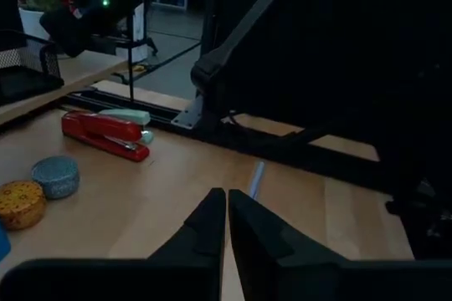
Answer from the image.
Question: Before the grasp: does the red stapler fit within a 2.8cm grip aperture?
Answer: No

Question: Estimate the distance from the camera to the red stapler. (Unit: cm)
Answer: 49.4

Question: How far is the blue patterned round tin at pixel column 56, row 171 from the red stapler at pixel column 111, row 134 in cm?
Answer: 13.1

